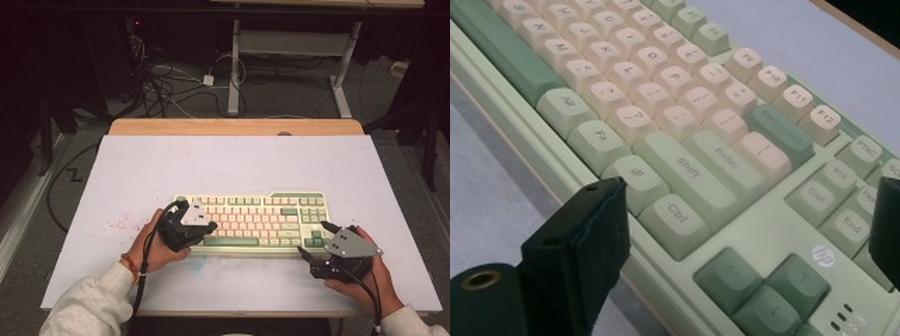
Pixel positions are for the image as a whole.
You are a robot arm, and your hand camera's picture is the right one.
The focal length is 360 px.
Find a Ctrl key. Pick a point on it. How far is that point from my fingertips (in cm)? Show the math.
Where the fingertips would meet: pixel (749, 210), depth: about 11.2 cm
Ctrl key: pixel (675, 214), depth: about 13.2 cm
Forward = object depth - fingertip depth = 13.2 - 11.2 = 2.0 cm
Right of the fingertips: about -2.6 cm
Down from the fingertips: about 0.3 cm
Total distance = sqrt(forward^2 + right^2 + down^2) = sqrt(2.0^2 + (-2.6)^2 + 0.3^2) = 3.3 cm
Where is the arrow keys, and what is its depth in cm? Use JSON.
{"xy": [772, 309], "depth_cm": 11.9}
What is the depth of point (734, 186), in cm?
15.1
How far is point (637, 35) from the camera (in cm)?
19.6
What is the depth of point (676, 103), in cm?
17.9
